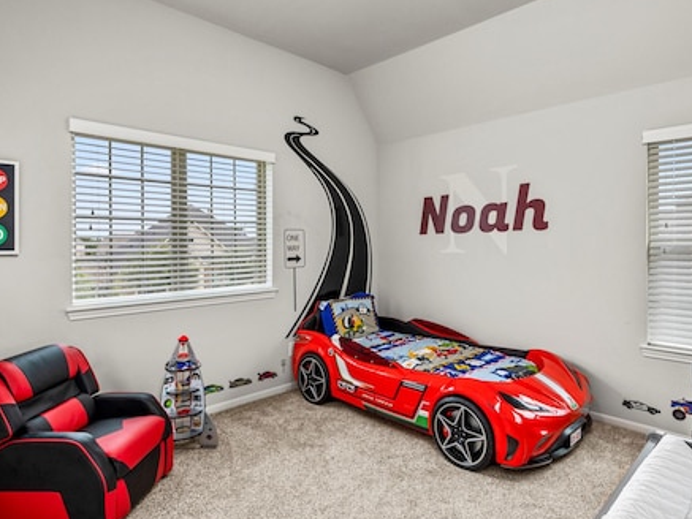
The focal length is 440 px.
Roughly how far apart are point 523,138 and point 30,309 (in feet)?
11.9

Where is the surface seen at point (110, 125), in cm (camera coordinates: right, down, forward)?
(-150, -86, 284)

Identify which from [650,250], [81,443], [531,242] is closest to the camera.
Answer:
[81,443]

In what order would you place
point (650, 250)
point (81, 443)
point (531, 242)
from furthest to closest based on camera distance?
point (531, 242)
point (650, 250)
point (81, 443)

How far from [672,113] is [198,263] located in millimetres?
3432

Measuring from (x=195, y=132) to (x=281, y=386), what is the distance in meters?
2.20

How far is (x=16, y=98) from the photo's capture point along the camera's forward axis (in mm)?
2522

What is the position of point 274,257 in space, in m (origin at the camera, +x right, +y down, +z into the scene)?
(-0.60, -0.02, 3.80)

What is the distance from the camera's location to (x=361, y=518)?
7.08ft

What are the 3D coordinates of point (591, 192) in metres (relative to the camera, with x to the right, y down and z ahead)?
(1.80, -0.50, 3.20)

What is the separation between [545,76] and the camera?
127 inches

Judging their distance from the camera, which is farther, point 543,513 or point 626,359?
point 626,359

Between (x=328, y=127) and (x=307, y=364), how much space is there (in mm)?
2163

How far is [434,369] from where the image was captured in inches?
118

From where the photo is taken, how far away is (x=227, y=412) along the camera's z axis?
11.3ft

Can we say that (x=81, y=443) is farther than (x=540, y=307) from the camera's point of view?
No

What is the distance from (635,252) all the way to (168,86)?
345 cm

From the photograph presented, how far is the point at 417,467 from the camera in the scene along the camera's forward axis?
2.62 meters

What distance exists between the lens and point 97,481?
6.39ft

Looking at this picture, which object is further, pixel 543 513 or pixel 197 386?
pixel 197 386

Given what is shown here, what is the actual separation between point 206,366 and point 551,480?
2.41 metres

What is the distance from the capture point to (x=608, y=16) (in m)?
2.74

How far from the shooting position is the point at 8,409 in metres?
2.01
